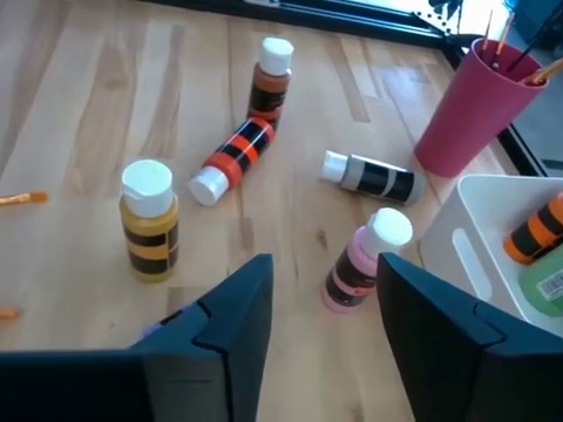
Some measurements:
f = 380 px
Input: quick q: pixel (90, 201) under 50 cm from the cam?
Output: yes
Input: When you look at this picture and think about how far things are from the camera, which would you say is nearer, pixel (22, 48) or pixel (28, 328)?
Output: pixel (28, 328)
Input: camera to pixel (543, 215) distance pls
Roughly is fine.
Output: 33 cm
Input: Tell me the distance between the camera and pixel (406, 89). Roughly is fine.
Output: 51 cm
Input: Looking at this photo, what's the depth of pixel (406, 256)? Roughly is fine.
Output: 34 cm
